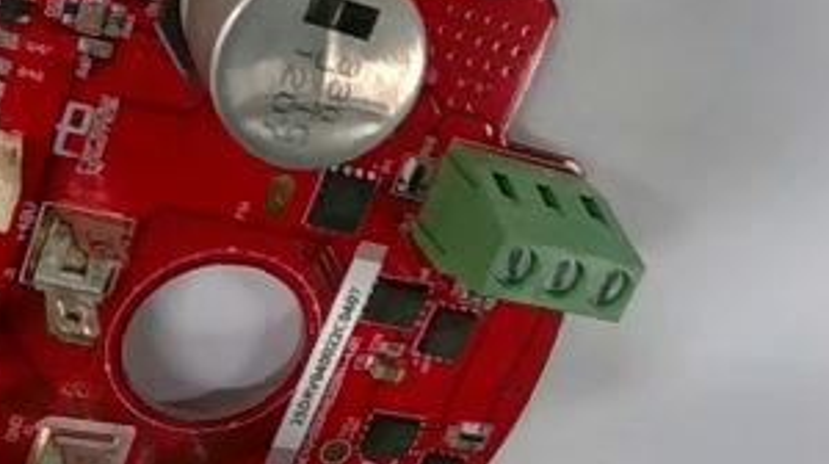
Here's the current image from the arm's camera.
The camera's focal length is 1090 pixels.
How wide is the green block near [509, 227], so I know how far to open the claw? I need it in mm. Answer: 20 millimeters
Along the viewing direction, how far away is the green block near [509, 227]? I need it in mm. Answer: 93 millimeters
